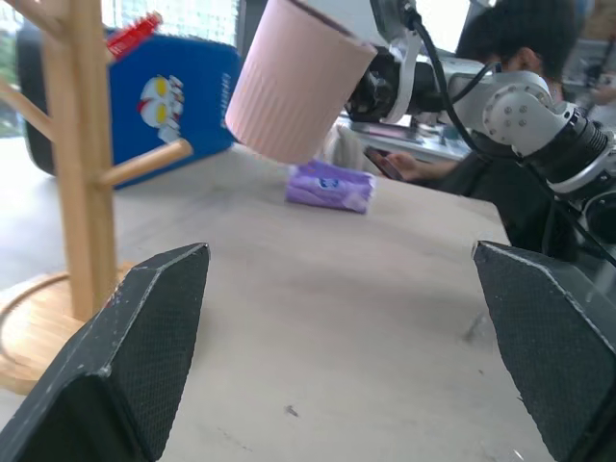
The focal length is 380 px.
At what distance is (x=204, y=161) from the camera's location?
1.940 ft

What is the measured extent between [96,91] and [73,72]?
12mm

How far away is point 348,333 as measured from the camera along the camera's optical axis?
28.2cm

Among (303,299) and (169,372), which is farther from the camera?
(303,299)

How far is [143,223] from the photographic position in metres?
0.38

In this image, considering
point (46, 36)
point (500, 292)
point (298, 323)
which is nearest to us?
point (500, 292)

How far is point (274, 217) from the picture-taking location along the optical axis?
452mm

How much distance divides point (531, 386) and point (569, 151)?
1.126 feet

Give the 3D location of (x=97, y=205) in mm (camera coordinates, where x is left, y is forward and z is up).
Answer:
(113, 195, 13)

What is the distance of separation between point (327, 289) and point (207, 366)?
0.13 m

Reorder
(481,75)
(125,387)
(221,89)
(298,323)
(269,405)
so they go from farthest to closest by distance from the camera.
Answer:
(221,89) → (481,75) → (298,323) → (269,405) → (125,387)

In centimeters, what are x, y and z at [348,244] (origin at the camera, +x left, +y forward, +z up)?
(-4.0, 41.6, -1.5)

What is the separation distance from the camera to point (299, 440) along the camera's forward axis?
19.6 centimetres

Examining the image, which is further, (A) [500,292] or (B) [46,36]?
(B) [46,36]

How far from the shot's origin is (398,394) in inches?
9.30

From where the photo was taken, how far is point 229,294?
0.30 m

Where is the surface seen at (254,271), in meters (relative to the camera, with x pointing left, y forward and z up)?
(0.051, 0.335, -0.036)

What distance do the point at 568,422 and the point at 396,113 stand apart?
308 mm

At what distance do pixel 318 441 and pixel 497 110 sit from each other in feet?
1.01

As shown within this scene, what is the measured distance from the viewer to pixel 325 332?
279 millimetres

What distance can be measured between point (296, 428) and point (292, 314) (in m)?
0.10

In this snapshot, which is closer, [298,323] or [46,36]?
[46,36]

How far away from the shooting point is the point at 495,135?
0.35 m
